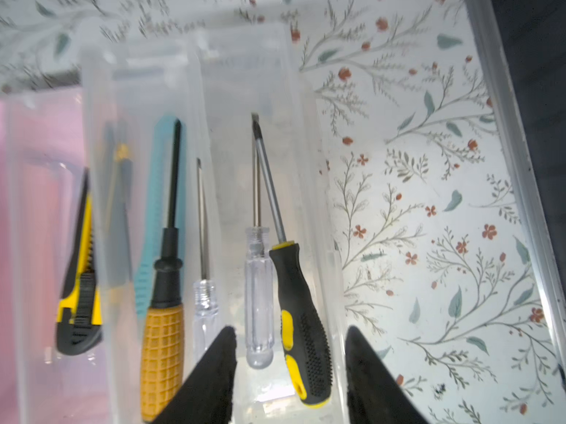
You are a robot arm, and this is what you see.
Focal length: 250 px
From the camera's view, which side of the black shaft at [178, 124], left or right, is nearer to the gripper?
Right

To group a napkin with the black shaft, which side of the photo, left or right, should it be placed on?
Left

